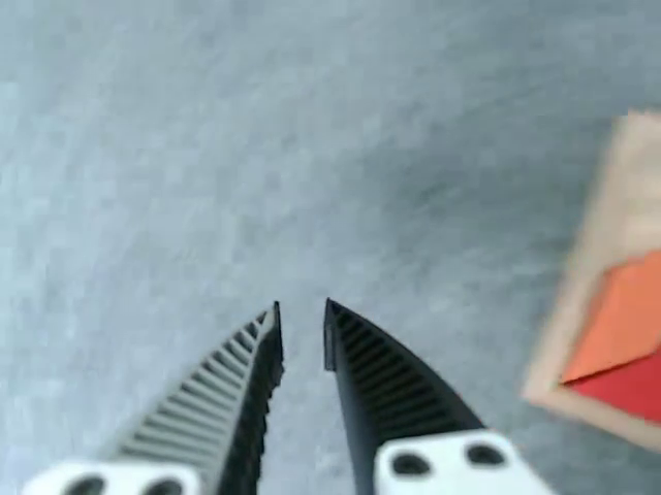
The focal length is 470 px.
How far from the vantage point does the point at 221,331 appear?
19.5 centimetres

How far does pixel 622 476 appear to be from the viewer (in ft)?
0.611

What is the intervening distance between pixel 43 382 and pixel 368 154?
0.570 feet

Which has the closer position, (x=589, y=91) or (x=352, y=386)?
(x=352, y=386)

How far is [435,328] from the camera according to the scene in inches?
7.31

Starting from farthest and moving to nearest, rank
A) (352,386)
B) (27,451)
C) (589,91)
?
(27,451) → (589,91) → (352,386)

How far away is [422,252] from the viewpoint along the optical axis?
0.601ft

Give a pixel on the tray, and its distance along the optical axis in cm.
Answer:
(609, 206), 17.2 cm

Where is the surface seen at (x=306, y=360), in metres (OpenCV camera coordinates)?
(-0.006, 0.048, 0.191)

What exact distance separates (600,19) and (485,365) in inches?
5.21

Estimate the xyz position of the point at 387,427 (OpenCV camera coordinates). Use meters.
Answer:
(0.012, 0.033, 0.083)

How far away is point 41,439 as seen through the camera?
21.4cm

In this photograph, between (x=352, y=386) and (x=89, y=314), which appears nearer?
(x=352, y=386)

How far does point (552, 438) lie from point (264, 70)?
18.5 centimetres

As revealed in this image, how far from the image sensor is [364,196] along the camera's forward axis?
183mm

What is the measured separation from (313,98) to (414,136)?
4.2 centimetres

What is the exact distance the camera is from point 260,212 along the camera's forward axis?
0.188 meters

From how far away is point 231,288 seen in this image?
0.193 metres
